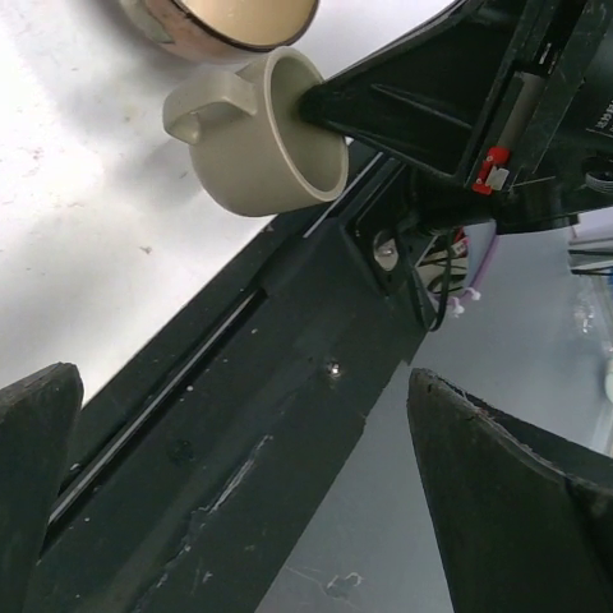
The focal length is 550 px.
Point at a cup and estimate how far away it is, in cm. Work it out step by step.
Pixel: (270, 160)
Opposite edges: (235, 73), (280, 212)
Size in pixels = √((280 − 235)² + (212 − 73)²) = 146 px
True size ≈ 5.8 cm
Distance from the camera = focal length × true size / size in pixels = 550 × 5.8 / 146 = 21.8 cm
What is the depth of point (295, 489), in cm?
35.5
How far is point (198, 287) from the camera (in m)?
0.316
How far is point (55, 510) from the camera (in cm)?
26.0
